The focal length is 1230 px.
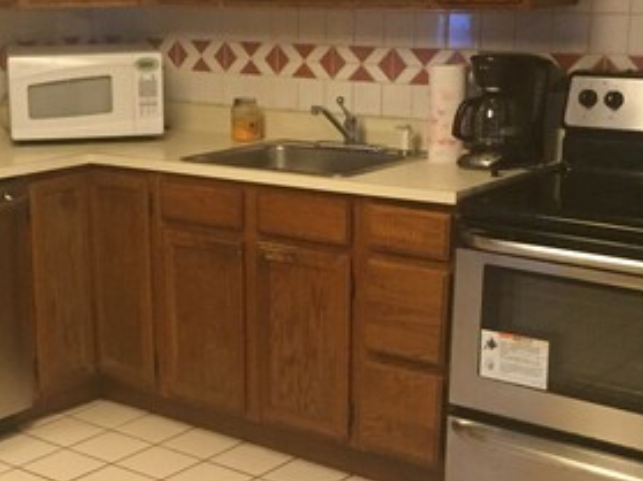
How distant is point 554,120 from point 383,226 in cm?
64

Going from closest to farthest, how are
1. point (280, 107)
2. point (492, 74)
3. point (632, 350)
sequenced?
point (632, 350) → point (492, 74) → point (280, 107)

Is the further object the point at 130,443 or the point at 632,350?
the point at 130,443

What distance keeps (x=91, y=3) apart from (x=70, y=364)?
126 cm

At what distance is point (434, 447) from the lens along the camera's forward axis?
353cm

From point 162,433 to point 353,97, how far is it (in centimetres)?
132

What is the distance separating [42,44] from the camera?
15.2 feet

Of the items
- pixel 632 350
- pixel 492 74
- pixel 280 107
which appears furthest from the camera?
pixel 280 107

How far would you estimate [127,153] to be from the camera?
13.6 feet

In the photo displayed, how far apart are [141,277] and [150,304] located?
99 millimetres

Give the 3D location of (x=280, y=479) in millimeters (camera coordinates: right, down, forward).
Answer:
(-127, 733, 3758)

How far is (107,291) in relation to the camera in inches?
166

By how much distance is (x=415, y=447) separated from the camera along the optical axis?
3569mm

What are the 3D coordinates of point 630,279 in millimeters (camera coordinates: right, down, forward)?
(733, 97, 3087)

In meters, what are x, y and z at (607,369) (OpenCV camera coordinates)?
(0.70, 0.32, 3.17)

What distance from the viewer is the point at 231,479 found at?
374 centimetres

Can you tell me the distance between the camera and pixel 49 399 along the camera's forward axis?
419 cm

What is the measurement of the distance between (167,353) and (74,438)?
0.42 meters

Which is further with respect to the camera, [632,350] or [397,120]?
[397,120]

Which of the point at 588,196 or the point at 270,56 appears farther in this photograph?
the point at 270,56

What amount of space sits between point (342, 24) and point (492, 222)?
4.10ft

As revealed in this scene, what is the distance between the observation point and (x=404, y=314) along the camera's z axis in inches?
139

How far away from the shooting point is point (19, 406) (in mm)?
3994
